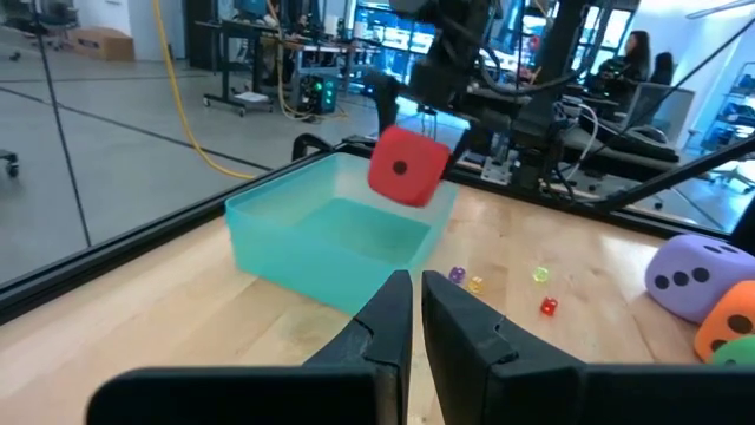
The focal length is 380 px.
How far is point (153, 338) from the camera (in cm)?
28.5
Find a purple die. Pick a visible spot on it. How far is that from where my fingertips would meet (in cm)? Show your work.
Where the fingertips would meet: pixel (416, 283), depth ~ 11.0 cm
Purple die: pixel (698, 266), depth ~ 41.2 cm
Ahead = object depth - fingertip depth = 41.2 - 11.0 = 30.2 cm
Right of the fingertips ~ 33.7 cm
Down from the fingertips ~ 3.5 cm
Straight-line distance = sqrt(ahead**2 + right**2 + down**2) = sqrt(30.2**2 + 33.7**2 + 3.5**2) = 45.4 cm
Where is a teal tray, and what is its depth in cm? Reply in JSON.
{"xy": [295, 210], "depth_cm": 47.7}
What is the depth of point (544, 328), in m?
0.376
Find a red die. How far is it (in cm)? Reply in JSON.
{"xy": [549, 305], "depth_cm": 39.5}
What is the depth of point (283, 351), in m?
0.297
